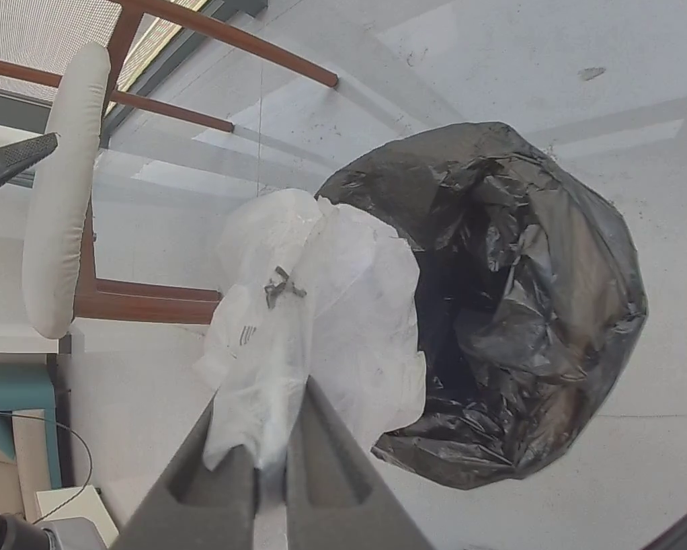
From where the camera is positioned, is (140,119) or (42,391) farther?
(42,391)

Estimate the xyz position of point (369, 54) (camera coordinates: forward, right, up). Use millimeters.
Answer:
(530, 59, 376)

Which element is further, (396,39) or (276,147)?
(276,147)

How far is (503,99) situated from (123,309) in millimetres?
526

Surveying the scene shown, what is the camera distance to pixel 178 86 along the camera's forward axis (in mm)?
1016

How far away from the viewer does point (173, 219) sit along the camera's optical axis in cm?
99.0

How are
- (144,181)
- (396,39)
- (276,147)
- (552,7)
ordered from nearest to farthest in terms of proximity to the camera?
1. (552,7)
2. (396,39)
3. (276,147)
4. (144,181)

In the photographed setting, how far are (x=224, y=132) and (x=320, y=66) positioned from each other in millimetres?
385

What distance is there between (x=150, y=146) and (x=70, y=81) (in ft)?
3.368

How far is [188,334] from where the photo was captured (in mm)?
914

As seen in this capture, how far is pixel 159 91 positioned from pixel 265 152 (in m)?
0.842

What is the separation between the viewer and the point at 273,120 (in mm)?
692

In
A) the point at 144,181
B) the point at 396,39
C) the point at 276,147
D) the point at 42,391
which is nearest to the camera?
the point at 396,39

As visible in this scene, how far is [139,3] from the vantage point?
0.292 m

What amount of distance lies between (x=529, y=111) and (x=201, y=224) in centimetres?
79.6

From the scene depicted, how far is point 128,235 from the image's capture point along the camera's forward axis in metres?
1.262

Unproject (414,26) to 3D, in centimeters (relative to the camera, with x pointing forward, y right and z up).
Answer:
(47.1, 13.2, 38.8)

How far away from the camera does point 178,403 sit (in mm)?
960

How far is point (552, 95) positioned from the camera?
369mm

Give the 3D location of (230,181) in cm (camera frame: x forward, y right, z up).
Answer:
(79.5, -27.6, 22.6)

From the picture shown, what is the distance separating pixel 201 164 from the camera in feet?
2.910

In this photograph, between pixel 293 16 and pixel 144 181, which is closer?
pixel 293 16

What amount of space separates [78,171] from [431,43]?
514 millimetres
